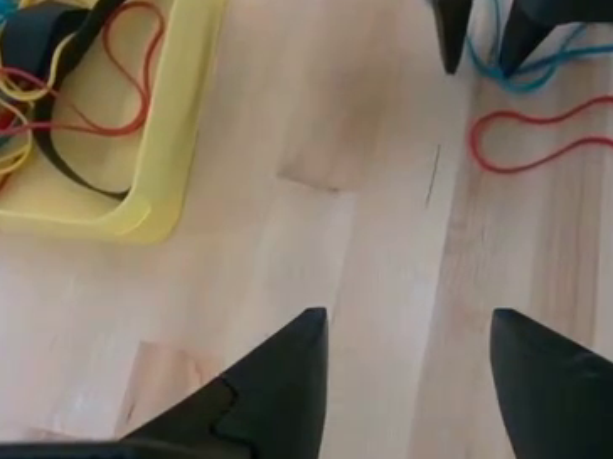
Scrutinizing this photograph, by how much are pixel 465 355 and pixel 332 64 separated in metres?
0.17

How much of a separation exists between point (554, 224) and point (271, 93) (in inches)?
6.35

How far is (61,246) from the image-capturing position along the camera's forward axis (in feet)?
0.93

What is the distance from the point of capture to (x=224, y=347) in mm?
263

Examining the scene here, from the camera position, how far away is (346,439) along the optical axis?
246 millimetres

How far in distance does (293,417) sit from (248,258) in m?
0.20

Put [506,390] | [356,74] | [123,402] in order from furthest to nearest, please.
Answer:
[356,74]
[123,402]
[506,390]

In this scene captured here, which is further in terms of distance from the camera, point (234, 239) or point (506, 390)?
point (234, 239)

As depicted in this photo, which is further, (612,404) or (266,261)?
(266,261)

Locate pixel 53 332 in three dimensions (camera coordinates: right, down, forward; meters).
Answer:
(-0.121, 0.049, 0.273)

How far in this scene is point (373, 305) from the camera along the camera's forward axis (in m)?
0.26

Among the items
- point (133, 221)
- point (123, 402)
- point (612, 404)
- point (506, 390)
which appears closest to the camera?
point (612, 404)

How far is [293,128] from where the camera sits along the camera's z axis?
0.944ft

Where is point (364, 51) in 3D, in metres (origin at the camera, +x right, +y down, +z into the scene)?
(0.032, -0.097, 0.295)

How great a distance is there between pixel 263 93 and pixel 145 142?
8.1 centimetres

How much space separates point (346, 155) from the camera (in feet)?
0.92

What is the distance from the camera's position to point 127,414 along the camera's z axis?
0.26 m

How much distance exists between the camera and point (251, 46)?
0.30 metres

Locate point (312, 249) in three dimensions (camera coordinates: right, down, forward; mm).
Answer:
(4, 10, 270)

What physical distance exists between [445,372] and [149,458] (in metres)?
0.23

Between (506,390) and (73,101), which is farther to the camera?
(73,101)

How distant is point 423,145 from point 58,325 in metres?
0.20

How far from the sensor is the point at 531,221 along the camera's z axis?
26.2 centimetres
